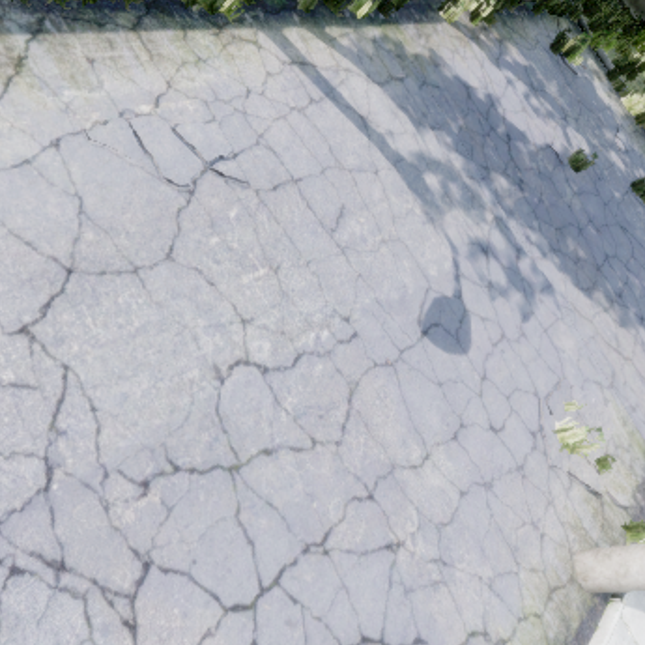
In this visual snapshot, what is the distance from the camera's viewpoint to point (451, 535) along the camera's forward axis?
642 centimetres

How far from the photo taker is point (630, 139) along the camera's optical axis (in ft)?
51.9

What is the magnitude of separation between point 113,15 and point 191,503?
511 centimetres

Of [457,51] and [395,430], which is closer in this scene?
[395,430]

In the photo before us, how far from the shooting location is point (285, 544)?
504cm

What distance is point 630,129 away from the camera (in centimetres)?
1613

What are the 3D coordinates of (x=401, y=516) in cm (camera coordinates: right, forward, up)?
(74, 606, -195)

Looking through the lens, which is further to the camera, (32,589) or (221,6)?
(221,6)

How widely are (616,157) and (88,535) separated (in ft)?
46.5

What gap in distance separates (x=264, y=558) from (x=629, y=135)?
1477cm

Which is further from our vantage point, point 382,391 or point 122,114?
point 382,391

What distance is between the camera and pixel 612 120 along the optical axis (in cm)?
1551

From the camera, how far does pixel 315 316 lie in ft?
21.0

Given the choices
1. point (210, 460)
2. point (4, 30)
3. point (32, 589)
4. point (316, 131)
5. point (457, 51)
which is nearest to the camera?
point (32, 589)

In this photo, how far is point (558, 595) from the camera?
7.16 metres

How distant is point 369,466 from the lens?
19.8ft

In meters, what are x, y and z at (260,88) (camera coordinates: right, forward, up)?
(-0.80, 7.37, 2.81)

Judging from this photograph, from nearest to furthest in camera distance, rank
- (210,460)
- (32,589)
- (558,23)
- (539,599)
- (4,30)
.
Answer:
(32,589)
(210,460)
(4,30)
(539,599)
(558,23)

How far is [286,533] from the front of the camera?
16.7 feet

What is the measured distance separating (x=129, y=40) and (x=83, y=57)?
707 millimetres

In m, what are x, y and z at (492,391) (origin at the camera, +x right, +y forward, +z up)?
(2.07, 7.95, -0.90)

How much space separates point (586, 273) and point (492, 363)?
394 cm

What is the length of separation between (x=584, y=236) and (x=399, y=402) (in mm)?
6720
